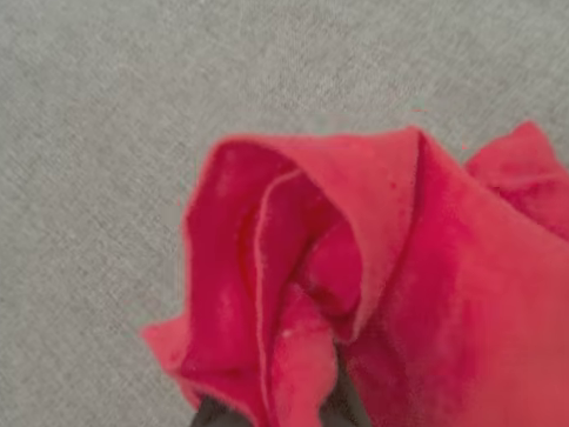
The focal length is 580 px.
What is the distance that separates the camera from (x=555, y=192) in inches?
5.38

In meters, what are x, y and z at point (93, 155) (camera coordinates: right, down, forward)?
(-0.063, -0.019, 0.191)

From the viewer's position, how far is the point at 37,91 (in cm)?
21.3

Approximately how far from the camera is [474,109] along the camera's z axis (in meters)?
0.16

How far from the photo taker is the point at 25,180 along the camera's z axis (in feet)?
0.64

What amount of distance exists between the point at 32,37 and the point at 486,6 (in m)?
0.17

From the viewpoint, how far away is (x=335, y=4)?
194 millimetres

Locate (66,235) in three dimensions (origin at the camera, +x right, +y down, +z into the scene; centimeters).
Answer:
(-6.8, 0.7, 18.0)

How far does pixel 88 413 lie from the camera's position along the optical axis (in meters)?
0.15

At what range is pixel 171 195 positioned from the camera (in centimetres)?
17.6

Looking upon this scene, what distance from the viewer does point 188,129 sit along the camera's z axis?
0.607 ft

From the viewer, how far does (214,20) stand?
0.672ft

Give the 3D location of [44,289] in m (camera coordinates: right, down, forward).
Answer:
(-0.073, 0.024, 0.175)

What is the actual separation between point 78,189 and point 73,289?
0.03 m
